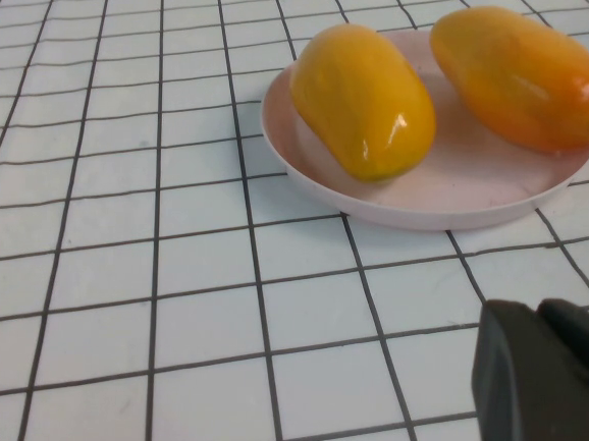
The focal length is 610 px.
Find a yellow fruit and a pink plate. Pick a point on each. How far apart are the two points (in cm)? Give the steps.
Yellow fruit: at (359, 95), depth: about 30.6 cm
Pink plate: at (476, 181), depth: about 32.8 cm
Offset across the image: about 7.7 cm
Depth offset = 32.8 - 30.6 = 2.2 cm
Straight-line distance = sqrt(offset across the image^2 + depth offset^2) = sqrt(7.7^2 + 2.2^2) = 8.0 cm
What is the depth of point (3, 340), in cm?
27.1
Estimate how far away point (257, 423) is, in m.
0.235
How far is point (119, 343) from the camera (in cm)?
26.6
